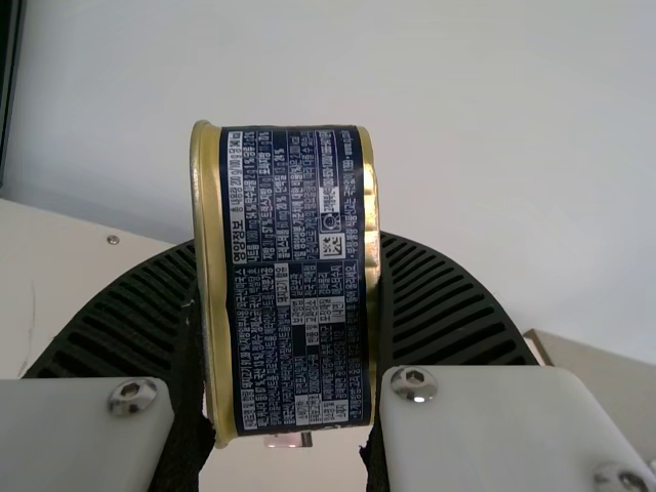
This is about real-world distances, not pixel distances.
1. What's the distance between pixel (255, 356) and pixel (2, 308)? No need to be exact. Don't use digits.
Thirty-nine centimetres
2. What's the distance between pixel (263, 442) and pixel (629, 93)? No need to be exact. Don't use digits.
Sixty-one centimetres
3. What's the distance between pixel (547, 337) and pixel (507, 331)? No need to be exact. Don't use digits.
Ninety-five centimetres
